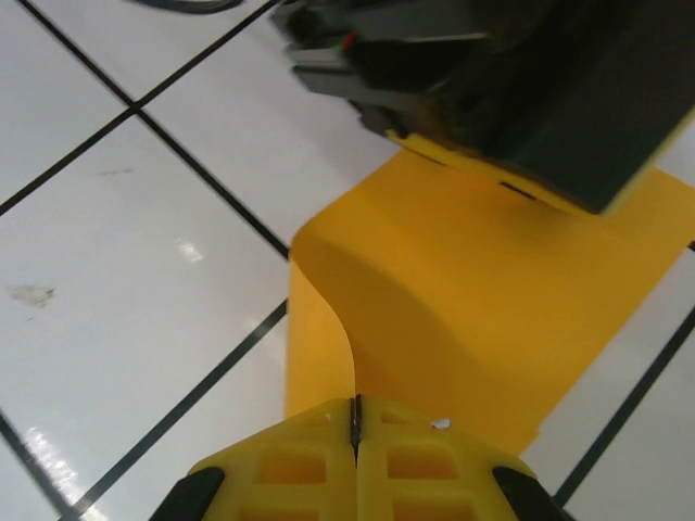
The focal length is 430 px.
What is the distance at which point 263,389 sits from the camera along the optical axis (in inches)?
5.29

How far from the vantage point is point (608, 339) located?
138 mm

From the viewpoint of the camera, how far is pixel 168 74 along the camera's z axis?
17.1cm

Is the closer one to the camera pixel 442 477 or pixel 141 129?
pixel 442 477

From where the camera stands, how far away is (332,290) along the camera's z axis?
0.141 m

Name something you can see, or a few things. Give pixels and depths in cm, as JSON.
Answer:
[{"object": "white grid tiles", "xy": [98, 250], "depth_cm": 14.9}]

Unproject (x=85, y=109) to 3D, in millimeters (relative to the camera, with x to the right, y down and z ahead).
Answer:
(-102, -61, 166)

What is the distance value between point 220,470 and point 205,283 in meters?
0.091

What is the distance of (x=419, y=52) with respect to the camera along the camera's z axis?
82 mm

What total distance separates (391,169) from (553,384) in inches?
3.54

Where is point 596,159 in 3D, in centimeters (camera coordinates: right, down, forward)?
(5.3, -2.3, 9.1)

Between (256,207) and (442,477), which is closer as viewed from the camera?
(442,477)

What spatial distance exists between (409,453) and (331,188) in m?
0.105

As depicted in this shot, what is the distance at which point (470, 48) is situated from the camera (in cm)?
7.2

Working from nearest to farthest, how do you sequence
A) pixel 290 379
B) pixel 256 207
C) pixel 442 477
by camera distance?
pixel 442 477 → pixel 290 379 → pixel 256 207

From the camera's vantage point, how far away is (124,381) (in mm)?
135

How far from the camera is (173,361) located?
0.137 metres

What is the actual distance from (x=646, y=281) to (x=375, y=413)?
0.116m
